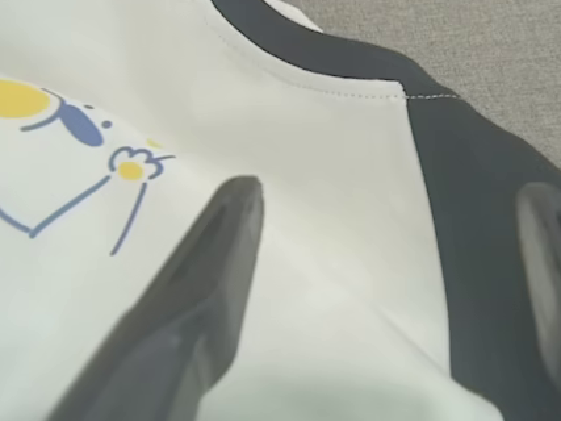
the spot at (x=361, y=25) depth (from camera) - 25.6 cm
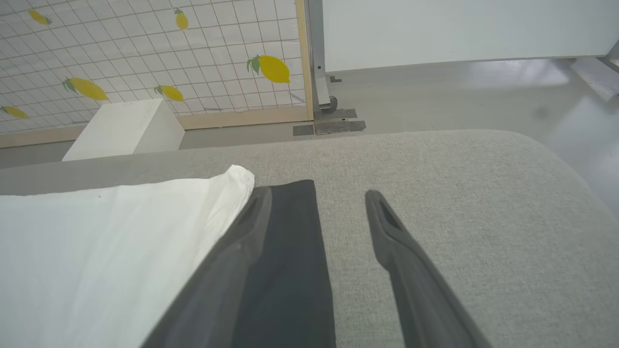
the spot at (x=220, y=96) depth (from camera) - 70.7 cm
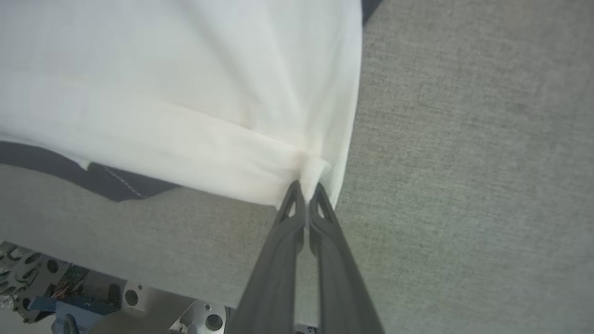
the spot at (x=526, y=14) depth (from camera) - 9.2 cm
